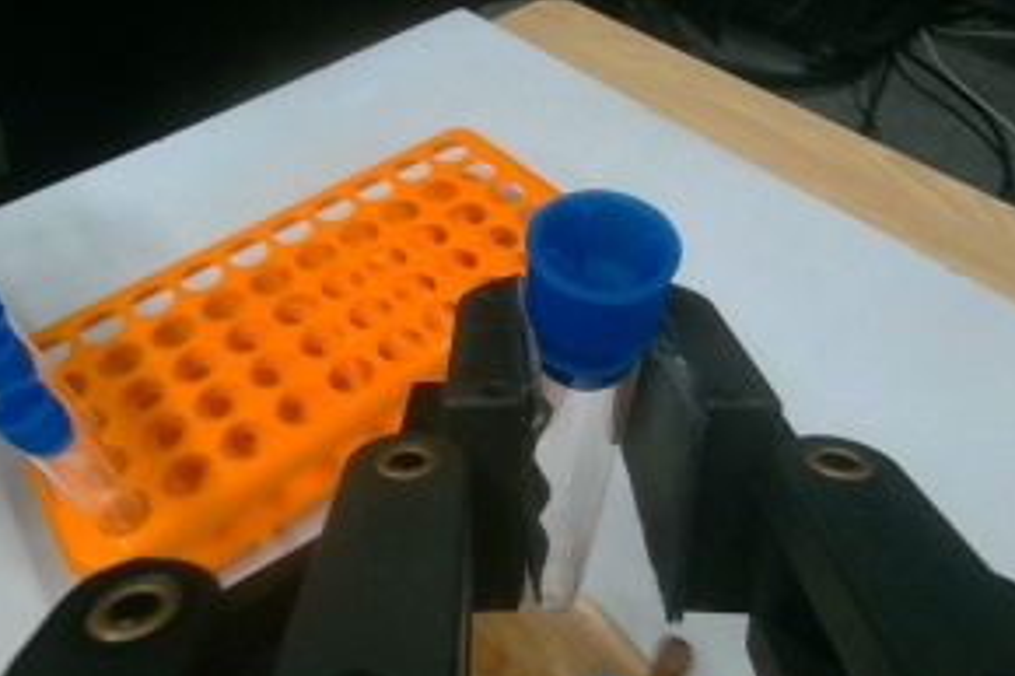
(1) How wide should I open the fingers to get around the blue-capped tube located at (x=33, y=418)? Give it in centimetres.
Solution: roughly 1.6cm
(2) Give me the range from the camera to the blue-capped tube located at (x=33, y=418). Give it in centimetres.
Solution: roughly 19.8cm
